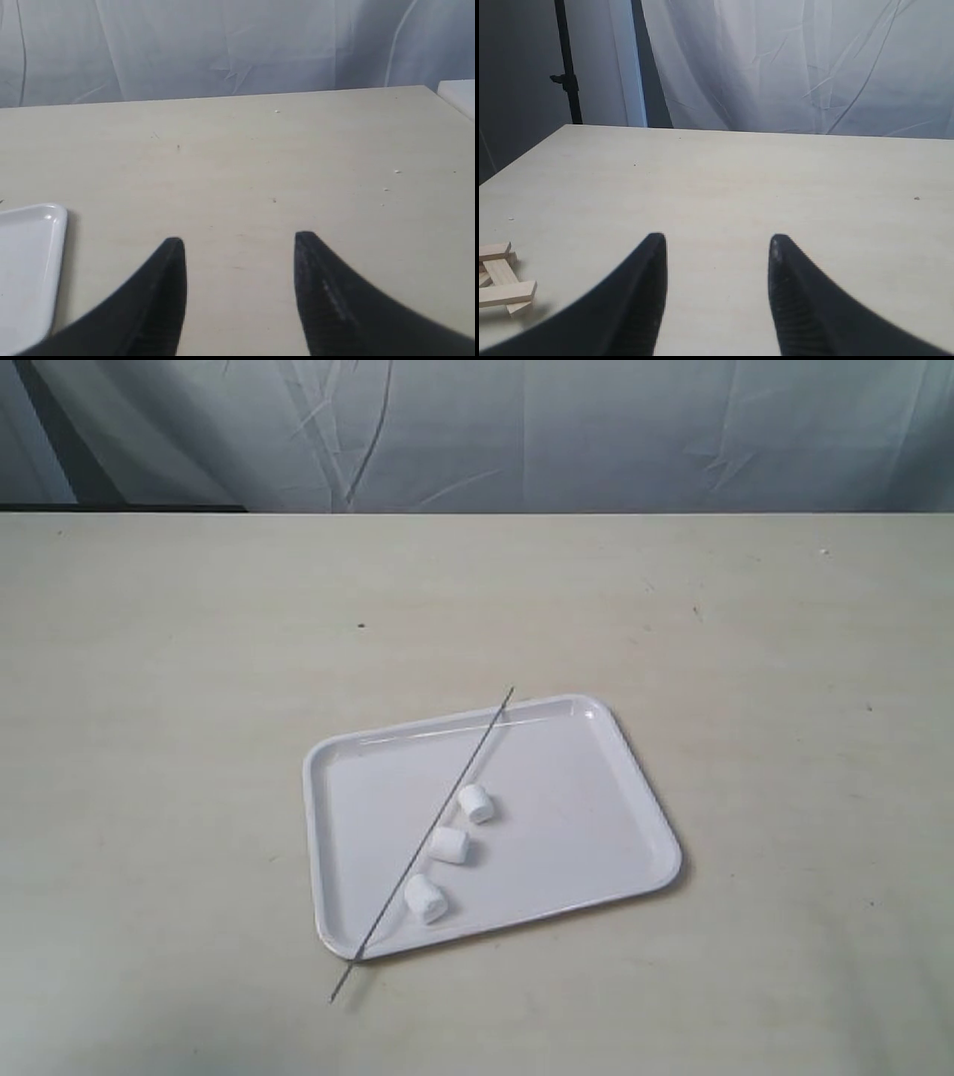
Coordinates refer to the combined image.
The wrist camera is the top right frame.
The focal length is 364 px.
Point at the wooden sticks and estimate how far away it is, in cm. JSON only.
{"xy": [508, 293], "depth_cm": 31.3}
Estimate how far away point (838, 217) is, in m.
0.45
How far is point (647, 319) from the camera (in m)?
0.09
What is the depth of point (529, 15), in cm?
87.3
